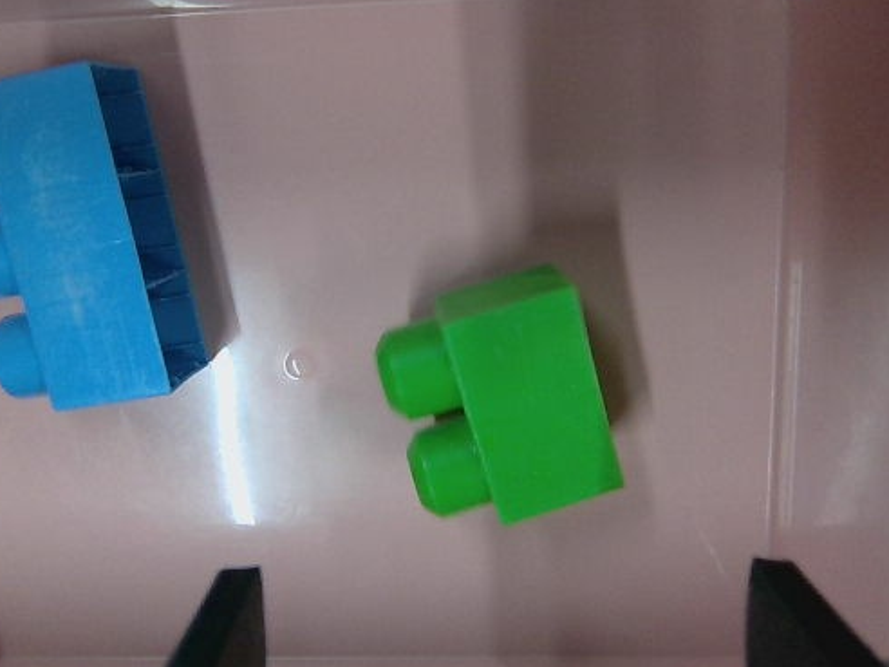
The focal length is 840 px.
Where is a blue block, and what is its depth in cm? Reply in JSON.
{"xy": [80, 239], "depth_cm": 23.5}
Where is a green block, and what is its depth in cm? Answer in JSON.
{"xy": [501, 366], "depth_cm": 23.5}
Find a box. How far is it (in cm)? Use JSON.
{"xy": [701, 84], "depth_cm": 24.9}
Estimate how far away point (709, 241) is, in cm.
25.8
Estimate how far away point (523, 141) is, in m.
0.255
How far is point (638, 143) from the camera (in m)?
0.253
